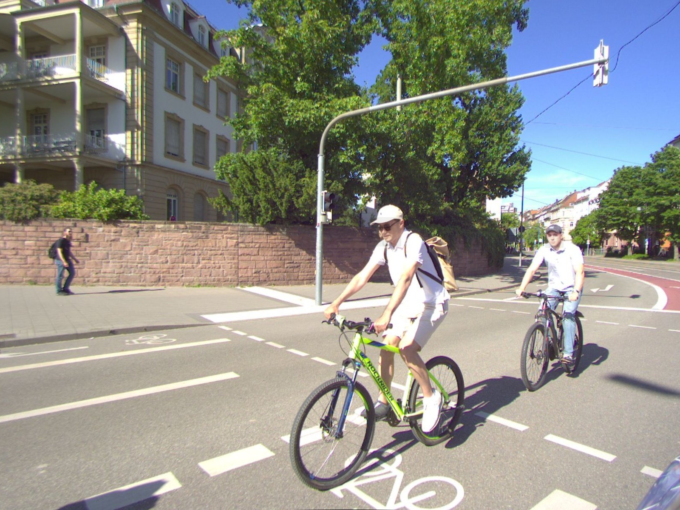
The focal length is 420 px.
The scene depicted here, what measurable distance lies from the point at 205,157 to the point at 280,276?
20.2 m

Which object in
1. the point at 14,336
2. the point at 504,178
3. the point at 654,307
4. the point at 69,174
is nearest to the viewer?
the point at 14,336

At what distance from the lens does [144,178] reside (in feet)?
87.8

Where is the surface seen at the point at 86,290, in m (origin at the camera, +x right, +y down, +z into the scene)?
(-7.72, 1.06, 13.09)

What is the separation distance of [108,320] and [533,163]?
3314cm

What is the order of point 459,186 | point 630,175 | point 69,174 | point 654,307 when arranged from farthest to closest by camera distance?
point 630,175, point 459,186, point 69,174, point 654,307

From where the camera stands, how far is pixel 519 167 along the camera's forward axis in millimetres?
31481

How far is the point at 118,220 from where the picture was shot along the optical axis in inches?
586

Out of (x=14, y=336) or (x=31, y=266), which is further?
(x=31, y=266)

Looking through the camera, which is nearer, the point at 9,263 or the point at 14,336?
the point at 14,336

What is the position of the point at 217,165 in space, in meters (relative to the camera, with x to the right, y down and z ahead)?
(-4.95, -3.52, 17.22)

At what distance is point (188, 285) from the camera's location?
1530 centimetres

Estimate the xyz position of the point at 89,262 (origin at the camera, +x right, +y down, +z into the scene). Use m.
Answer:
(-8.60, 0.23, 14.74)

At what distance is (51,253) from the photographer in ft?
39.6

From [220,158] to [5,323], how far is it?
34.9 feet

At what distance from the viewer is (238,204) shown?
1641 centimetres

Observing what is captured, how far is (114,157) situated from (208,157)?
7.56 m

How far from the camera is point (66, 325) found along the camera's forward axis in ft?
26.6

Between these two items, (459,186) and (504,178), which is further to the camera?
(459,186)

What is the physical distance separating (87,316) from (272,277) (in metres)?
7.94

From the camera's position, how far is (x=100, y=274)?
583 inches

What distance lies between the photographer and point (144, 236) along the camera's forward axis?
15.1 m

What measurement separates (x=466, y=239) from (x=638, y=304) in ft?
36.2
